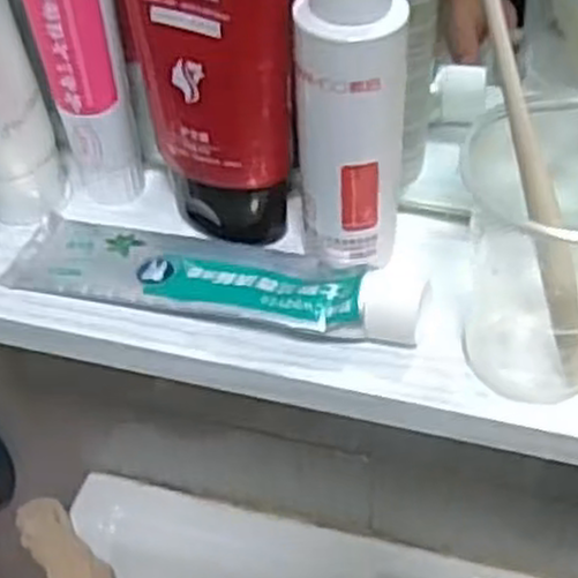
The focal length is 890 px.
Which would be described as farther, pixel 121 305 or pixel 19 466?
pixel 19 466

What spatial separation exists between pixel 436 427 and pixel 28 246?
184 millimetres

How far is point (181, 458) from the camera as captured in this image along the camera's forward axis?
0.636m

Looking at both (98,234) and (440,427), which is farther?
(98,234)

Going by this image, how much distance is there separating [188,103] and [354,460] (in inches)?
11.48

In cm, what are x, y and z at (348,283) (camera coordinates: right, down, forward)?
(2.2, -0.2, 33.1)

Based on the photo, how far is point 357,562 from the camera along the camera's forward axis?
1.946 feet

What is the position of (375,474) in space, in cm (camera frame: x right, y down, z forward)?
(5.5, 11.8, 56.0)

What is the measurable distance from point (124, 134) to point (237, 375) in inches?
4.48

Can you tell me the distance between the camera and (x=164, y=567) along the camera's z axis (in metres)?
0.626

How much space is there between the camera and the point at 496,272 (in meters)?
0.348

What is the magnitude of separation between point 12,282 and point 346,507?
31.0 centimetres

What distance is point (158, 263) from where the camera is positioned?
358mm

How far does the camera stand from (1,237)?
1.269 feet

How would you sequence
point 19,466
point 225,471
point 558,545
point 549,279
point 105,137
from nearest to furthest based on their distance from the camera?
point 549,279, point 105,137, point 558,545, point 225,471, point 19,466

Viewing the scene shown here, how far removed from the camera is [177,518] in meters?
0.632

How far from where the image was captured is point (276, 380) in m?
0.333

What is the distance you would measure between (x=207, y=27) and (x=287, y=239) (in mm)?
101

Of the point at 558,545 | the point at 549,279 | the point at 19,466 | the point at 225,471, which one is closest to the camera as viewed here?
the point at 549,279

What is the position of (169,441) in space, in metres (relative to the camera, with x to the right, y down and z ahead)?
(-0.085, 0.109, 0.637)

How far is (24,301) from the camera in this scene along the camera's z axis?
0.360 m

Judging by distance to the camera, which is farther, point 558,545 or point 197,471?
point 197,471

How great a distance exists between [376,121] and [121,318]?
0.400ft
